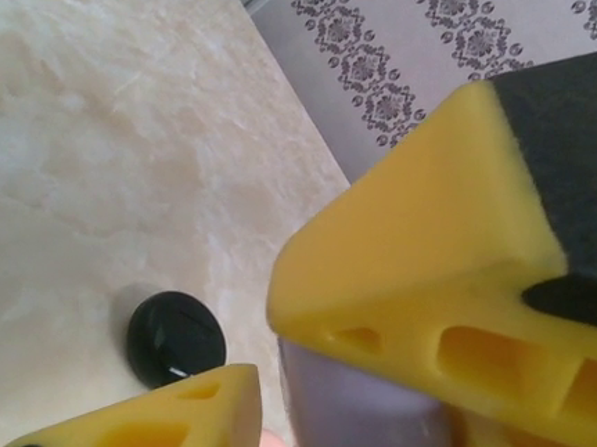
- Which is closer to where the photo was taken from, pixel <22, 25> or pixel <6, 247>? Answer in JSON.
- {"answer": "pixel <6, 247>"}
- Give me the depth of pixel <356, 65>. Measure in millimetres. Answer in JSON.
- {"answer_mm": 673}
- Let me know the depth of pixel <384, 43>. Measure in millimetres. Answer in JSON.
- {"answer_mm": 655}
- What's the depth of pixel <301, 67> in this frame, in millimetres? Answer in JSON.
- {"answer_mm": 704}
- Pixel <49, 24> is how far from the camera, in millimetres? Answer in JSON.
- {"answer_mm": 322}
